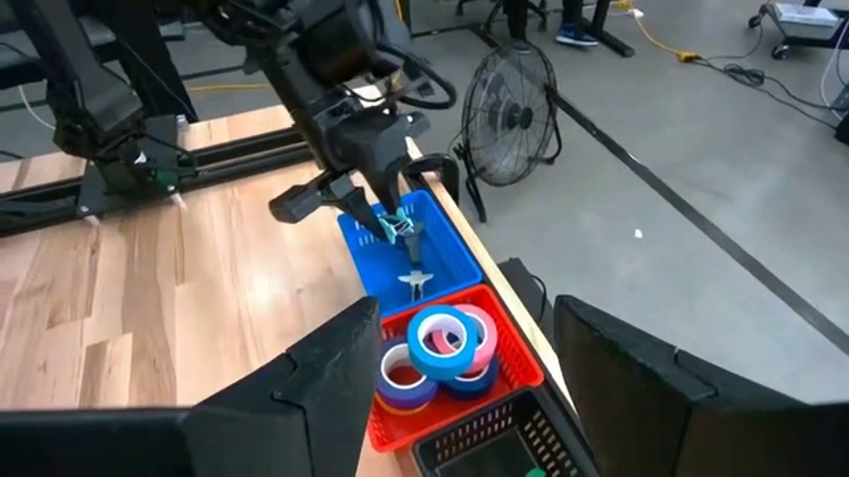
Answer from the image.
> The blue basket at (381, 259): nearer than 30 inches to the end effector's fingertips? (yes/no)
Yes
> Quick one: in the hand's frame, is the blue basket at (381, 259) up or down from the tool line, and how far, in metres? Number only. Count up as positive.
-0.154
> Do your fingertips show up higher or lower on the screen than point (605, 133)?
Lower
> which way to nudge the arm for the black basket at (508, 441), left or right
right
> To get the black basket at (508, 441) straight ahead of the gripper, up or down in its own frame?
down
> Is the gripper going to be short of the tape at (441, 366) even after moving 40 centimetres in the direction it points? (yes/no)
No
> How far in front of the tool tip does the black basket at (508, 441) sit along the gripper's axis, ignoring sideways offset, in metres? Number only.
0.194
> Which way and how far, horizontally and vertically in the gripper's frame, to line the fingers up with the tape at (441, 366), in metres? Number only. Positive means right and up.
-0.004, -0.167
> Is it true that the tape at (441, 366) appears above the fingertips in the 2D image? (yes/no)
No
